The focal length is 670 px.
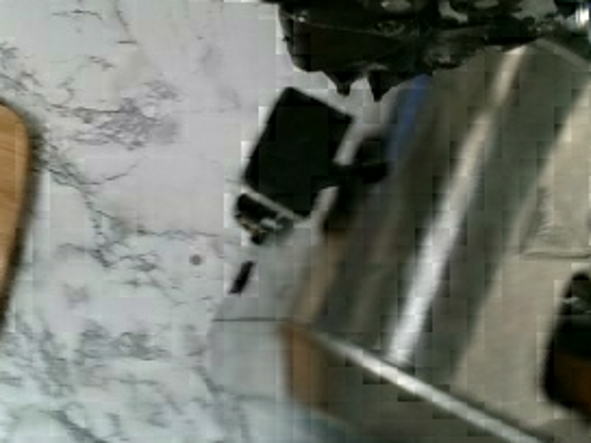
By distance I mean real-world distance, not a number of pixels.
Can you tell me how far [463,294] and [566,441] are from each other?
4.6 cm

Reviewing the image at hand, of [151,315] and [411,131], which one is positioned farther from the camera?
[151,315]

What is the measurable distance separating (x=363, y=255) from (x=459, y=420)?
5.1cm

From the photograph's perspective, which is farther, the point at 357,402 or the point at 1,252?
the point at 1,252

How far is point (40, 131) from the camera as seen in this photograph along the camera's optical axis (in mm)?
343

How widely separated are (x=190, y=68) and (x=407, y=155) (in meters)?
0.201

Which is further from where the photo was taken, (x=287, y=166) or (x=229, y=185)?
(x=229, y=185)

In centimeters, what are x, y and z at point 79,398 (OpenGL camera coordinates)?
(-10.7, -8.8, -32.7)

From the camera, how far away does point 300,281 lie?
8.35 inches

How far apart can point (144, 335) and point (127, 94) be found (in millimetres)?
130

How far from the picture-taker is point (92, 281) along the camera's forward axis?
33.8 centimetres

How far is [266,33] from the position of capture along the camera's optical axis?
38.6cm

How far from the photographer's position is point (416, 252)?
19.1 centimetres

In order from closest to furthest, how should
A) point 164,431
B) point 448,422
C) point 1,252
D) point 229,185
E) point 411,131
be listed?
point 448,422
point 411,131
point 1,252
point 164,431
point 229,185

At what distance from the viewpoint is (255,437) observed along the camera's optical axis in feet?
1.139

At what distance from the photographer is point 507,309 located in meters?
0.187

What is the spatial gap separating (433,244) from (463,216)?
12 millimetres

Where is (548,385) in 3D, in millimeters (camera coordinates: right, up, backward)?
(76, -49, -211)

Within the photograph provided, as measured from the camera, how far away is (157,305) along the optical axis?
1.131 ft

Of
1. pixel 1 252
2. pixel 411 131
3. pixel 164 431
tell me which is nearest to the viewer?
pixel 411 131

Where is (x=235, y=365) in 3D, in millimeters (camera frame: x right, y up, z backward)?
(-23, -56, -262)

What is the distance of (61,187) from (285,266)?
164 mm

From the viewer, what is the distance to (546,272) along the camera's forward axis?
0.191m
